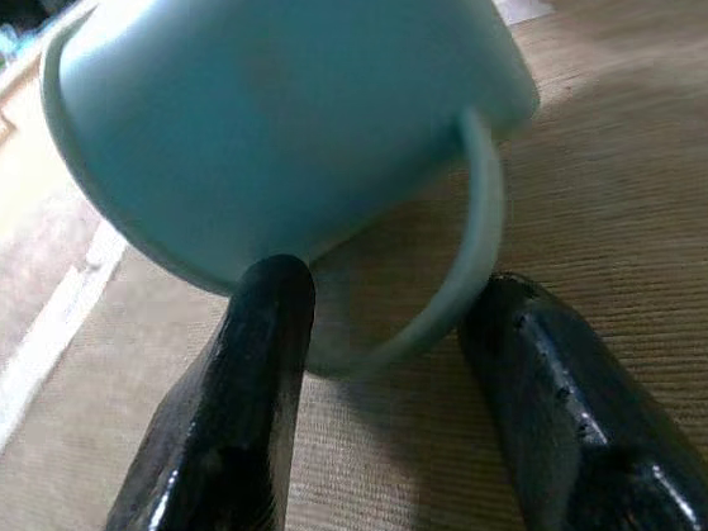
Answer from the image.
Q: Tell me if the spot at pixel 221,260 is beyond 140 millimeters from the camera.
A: No.
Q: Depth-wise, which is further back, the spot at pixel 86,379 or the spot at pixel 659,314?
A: The spot at pixel 86,379.
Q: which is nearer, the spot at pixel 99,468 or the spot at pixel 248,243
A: The spot at pixel 248,243.
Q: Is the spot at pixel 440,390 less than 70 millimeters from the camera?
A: No.
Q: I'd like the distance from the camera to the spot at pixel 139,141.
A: Roughly 97 millimeters.
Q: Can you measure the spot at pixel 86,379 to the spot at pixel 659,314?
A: Roughly 169 millimeters.
